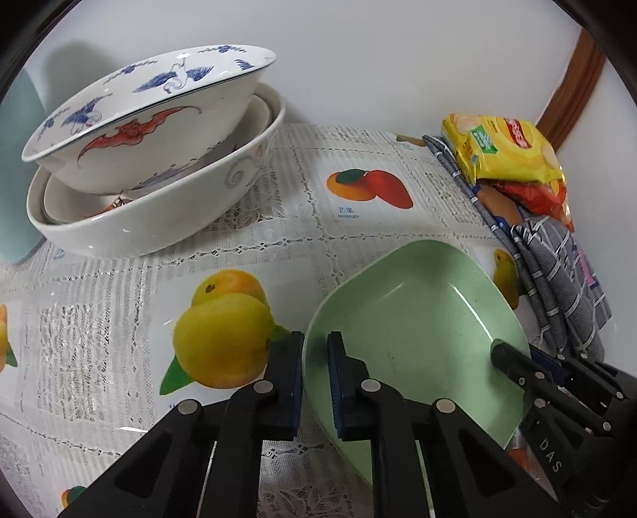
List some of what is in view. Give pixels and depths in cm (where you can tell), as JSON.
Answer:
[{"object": "tilted crane-painted bowl", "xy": [151, 119], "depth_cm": 6.4}, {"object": "teal jug", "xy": [15, 159]}, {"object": "pale green square plate", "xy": [418, 318], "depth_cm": 14.5}, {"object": "big white bowl", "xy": [159, 222], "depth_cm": 9.2}, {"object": "grey checked cloth", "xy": [557, 279]}]

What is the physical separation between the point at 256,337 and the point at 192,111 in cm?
11.2

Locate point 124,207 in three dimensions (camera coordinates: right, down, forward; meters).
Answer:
(-0.073, -0.027, 0.071)

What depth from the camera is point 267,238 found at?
155 millimetres

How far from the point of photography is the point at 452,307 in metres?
0.148

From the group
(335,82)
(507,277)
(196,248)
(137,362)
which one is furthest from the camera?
(335,82)

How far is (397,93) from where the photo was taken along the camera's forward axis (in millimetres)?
238

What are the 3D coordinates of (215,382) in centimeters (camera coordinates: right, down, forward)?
(-4.9, 5.2, 10.7)

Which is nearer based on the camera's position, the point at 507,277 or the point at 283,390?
the point at 283,390

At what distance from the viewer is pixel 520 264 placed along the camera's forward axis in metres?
0.189

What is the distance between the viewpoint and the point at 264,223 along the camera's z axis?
0.160m

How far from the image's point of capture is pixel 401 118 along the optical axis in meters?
0.273

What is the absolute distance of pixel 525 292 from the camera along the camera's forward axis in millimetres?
190

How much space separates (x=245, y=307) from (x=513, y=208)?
1.167 feet

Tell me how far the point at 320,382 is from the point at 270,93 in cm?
18.9

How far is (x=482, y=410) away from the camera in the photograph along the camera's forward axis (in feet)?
0.372

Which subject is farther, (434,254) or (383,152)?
(383,152)

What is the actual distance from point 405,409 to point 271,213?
146 millimetres
